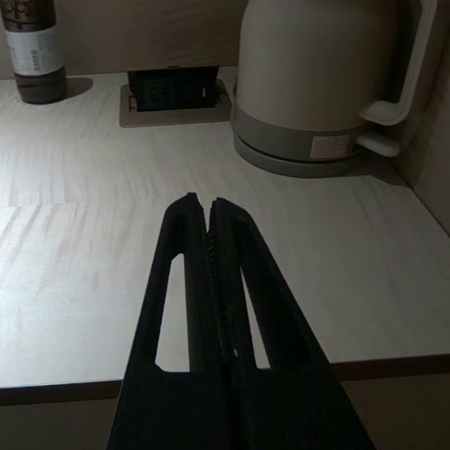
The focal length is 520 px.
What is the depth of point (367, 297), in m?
0.38
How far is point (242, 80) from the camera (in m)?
0.50
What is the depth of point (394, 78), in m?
0.46
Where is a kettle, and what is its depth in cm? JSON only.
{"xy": [314, 113], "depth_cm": 45.4}
